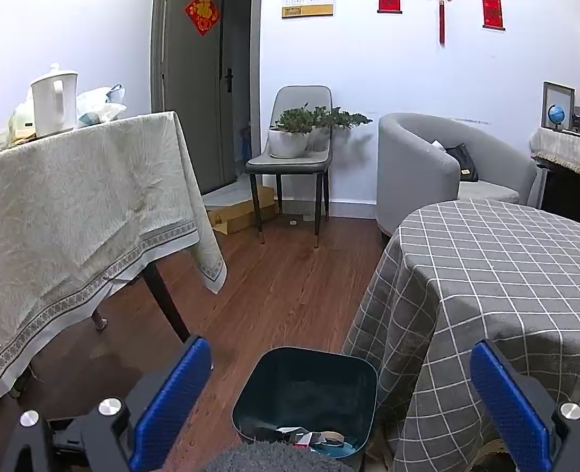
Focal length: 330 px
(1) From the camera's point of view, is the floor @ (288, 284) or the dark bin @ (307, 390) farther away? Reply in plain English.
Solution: It's the floor.
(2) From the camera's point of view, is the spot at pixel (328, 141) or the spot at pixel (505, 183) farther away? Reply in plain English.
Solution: It's the spot at pixel (328, 141).
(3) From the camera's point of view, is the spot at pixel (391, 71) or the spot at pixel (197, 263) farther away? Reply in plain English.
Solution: It's the spot at pixel (391, 71).
